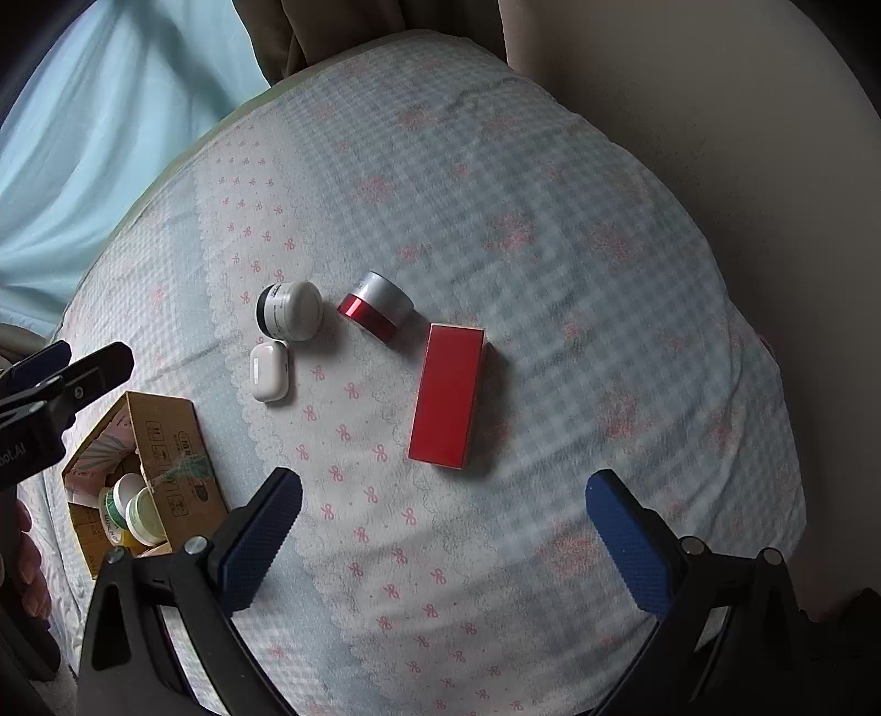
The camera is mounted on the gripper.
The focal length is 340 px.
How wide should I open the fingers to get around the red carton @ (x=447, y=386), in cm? ~4.0 centimeters
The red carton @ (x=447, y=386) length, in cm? ~10.1 centimeters
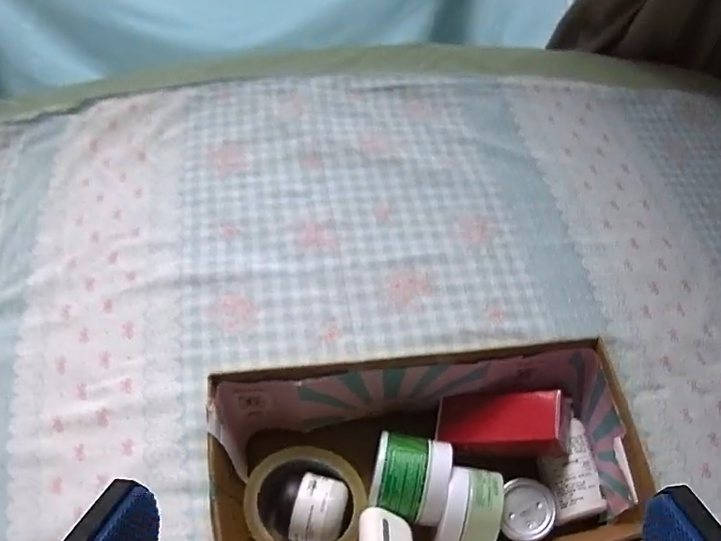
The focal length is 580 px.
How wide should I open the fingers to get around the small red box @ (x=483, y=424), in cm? ~5.0 centimeters
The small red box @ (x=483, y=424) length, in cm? ~10.6 centimeters
